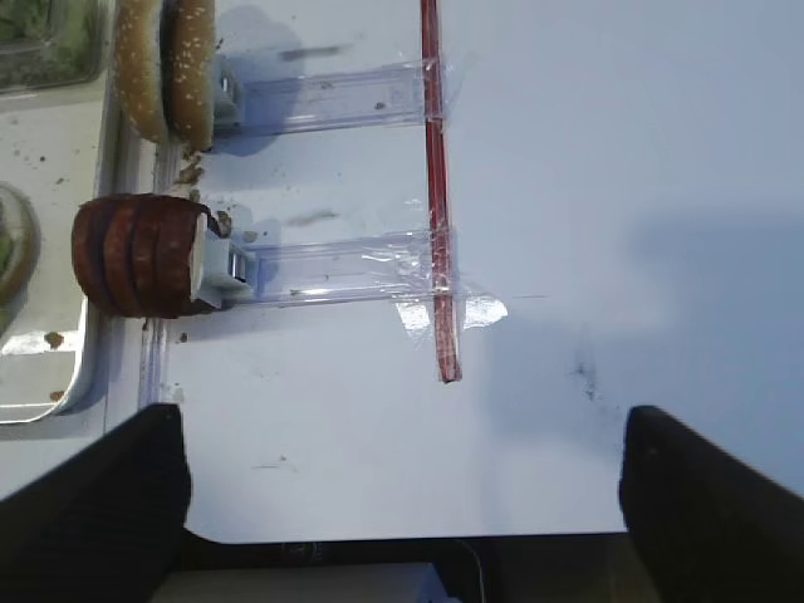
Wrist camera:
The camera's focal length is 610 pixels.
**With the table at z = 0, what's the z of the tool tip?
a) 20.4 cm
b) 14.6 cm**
a)

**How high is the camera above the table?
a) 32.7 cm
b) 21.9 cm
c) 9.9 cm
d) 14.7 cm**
a)

